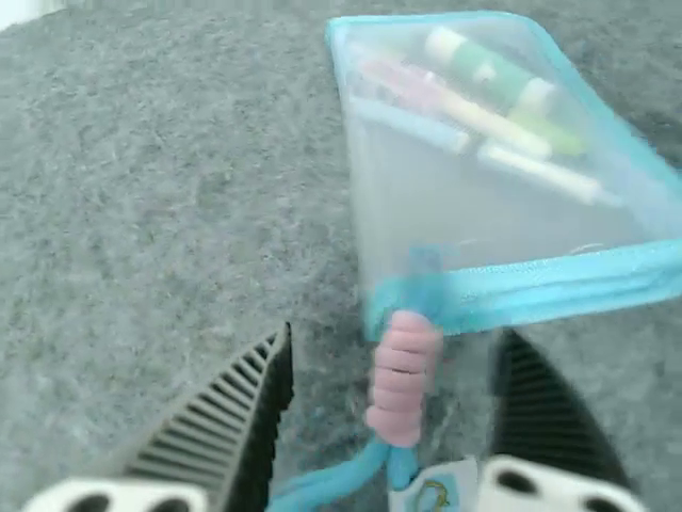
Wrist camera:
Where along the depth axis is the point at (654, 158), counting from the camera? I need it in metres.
It's roughly 0.21 metres from the lens.

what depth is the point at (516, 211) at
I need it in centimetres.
The camera is 21 centimetres from the point at (516, 211).

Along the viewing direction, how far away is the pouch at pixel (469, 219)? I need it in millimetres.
205 millimetres from the camera.

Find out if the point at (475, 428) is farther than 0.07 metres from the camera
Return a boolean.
true

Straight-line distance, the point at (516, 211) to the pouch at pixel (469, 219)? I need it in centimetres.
That's roughly 2 centimetres.

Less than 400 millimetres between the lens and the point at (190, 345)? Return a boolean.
true

